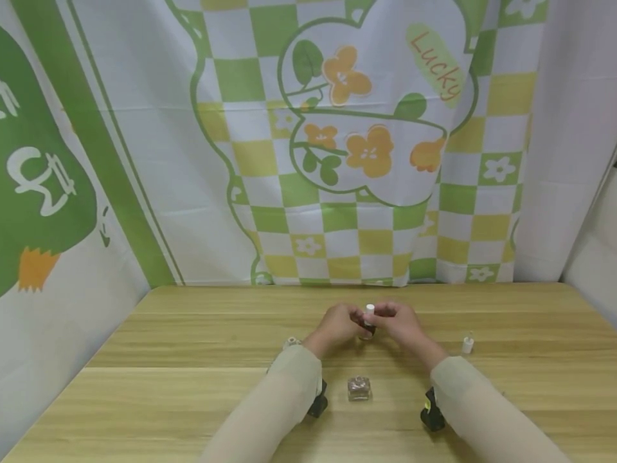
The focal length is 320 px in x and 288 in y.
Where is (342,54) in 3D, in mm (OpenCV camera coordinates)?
(53, -303, 483)

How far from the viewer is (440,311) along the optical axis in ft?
2.10

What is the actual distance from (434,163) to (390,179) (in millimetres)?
84

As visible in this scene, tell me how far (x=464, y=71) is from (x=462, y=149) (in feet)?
0.50

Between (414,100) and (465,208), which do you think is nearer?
(414,100)

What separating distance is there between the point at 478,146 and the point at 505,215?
176 millimetres

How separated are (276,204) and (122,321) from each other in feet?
1.39

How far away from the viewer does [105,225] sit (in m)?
0.69

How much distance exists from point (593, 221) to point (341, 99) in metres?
0.62

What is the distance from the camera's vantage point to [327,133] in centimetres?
55.2

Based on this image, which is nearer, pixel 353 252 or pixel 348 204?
pixel 348 204

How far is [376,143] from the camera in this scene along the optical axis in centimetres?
53.5

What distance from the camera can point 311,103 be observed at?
20.84 inches

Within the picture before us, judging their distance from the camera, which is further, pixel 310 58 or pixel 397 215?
pixel 397 215

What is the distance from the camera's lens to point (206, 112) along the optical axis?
1.800 feet

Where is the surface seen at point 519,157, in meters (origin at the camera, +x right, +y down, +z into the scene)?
(0.391, -0.153, 0.547)

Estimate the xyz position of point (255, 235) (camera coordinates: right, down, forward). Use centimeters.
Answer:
(-11.3, 1.0, 70.5)

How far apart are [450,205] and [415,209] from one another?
3.51 inches

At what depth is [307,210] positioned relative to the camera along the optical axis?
628 millimetres

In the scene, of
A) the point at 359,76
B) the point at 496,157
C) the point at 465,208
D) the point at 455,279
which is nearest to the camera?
the point at 359,76

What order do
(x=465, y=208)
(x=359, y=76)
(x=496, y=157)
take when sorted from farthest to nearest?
(x=465, y=208) > (x=496, y=157) > (x=359, y=76)

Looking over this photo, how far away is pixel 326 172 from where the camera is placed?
1.944ft

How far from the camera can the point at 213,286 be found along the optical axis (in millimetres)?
790
